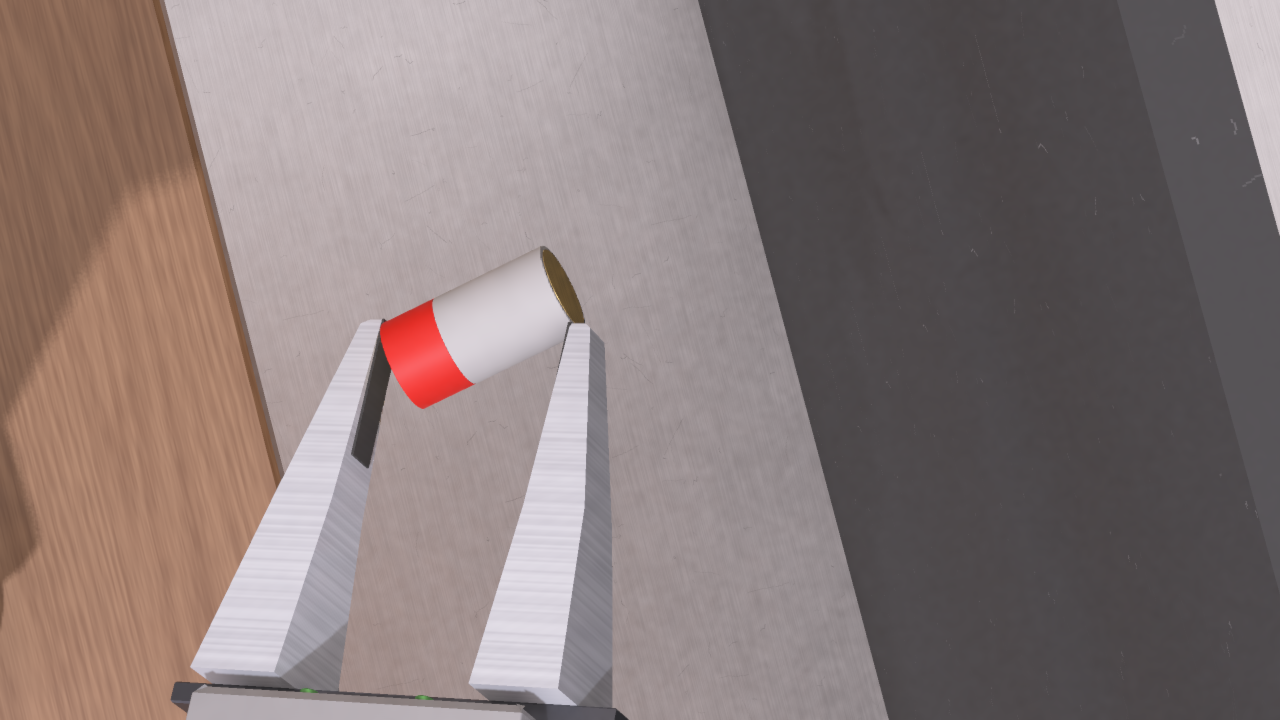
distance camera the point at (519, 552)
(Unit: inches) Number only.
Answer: 45.4
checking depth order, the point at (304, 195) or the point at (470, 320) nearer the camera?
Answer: point at (470, 320)
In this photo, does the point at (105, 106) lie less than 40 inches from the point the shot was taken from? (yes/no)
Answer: no
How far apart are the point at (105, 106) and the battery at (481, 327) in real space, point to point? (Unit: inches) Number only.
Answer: 9.7
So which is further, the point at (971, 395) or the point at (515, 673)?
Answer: point at (971, 395)
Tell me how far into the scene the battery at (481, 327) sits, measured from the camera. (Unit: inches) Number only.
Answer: 46.8
